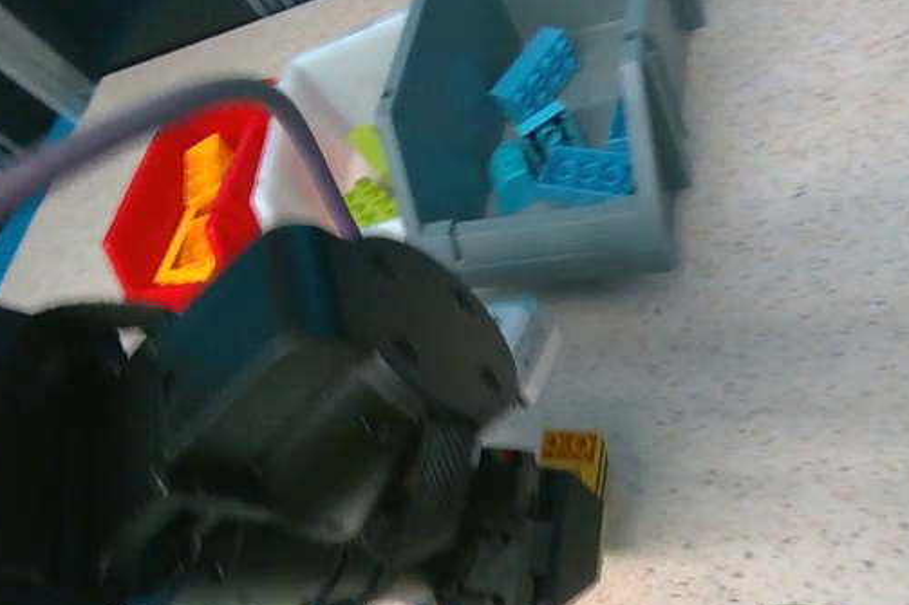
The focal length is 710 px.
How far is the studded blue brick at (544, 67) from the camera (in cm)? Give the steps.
Physical span: about 6.7 cm
Opposite edges: (506, 116), (568, 38)
Span in pixels = sqrt((568 - 506)^2 + (116 - 38)^2) = 100 px
Depth = focal length * physical span / span in pixels = 710 * 6.7 / 100 = 47.6 cm
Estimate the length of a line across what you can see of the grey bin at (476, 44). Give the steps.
Physical span: about 16.5 cm
Opposite edges: (378, 111), (680, 111)
Span in pixels = 680 - 378 = 302 px
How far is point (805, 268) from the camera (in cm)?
37.6
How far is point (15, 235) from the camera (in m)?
0.785
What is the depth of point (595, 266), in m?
0.386
